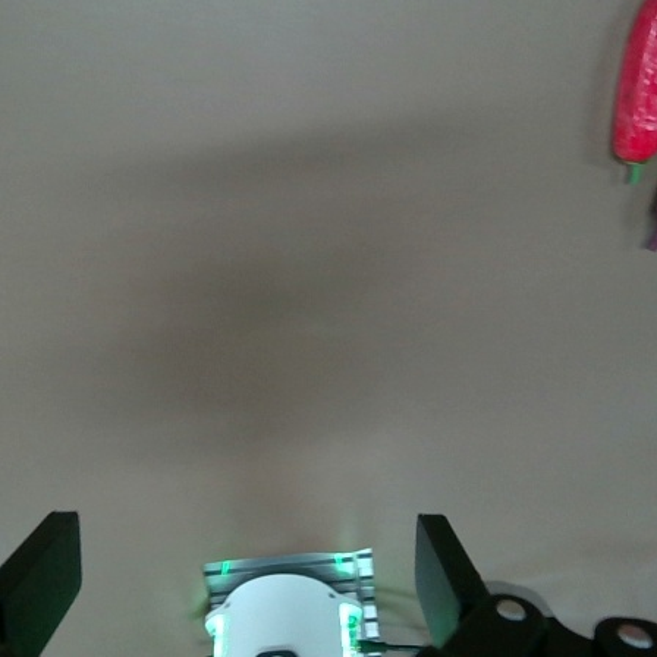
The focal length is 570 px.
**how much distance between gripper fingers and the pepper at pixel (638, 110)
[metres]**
0.423

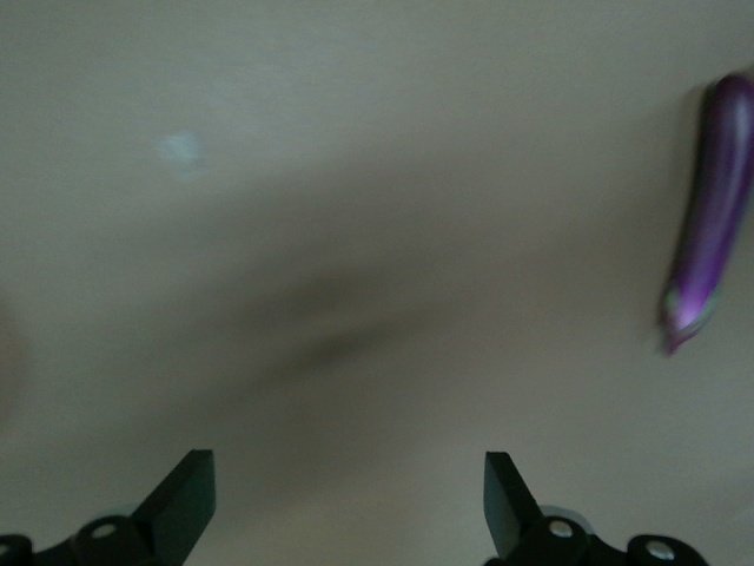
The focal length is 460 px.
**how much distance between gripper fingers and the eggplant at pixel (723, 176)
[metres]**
0.390

